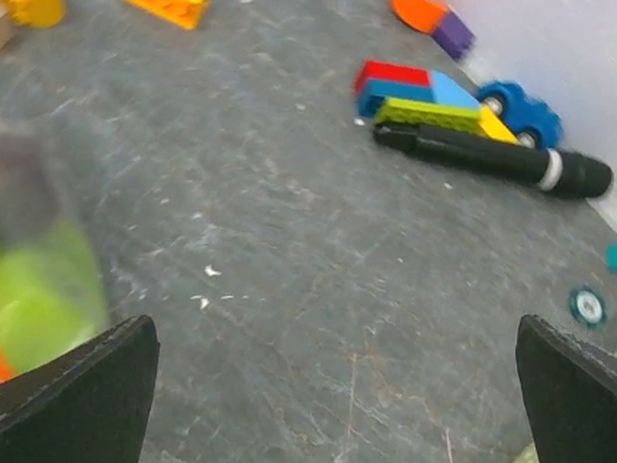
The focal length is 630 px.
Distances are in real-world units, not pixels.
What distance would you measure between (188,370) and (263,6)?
353 millimetres

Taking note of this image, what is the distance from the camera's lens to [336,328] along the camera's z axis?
18.46 inches

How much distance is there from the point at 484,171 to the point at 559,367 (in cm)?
47.6

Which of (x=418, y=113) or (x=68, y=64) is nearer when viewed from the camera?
(x=68, y=64)

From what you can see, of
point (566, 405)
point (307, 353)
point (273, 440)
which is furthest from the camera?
point (307, 353)

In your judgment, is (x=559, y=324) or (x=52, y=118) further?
(x=559, y=324)

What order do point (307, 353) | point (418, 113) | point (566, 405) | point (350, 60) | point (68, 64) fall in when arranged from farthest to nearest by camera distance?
point (350, 60) → point (418, 113) → point (68, 64) → point (307, 353) → point (566, 405)

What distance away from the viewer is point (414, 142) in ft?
1.793

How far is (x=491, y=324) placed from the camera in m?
0.512

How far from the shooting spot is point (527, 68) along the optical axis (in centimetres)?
62.8

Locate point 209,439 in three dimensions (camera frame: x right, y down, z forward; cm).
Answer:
(-6.4, 13.5, 40.7)

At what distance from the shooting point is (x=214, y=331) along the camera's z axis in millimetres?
441

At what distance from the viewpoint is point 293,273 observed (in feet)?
1.574

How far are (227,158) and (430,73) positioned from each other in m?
0.210

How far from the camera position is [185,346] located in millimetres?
430

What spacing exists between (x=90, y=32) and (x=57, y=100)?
7.5 cm

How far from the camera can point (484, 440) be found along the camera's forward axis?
46.2 cm

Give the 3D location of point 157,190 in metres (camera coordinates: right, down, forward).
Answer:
(-0.112, -0.030, 0.478)

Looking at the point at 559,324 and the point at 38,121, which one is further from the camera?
the point at 559,324

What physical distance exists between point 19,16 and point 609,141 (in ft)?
1.739

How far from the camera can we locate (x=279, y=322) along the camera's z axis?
458mm

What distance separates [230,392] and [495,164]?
0.311 metres

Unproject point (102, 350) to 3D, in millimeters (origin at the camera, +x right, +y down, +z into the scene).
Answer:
(-38, 22, 118)
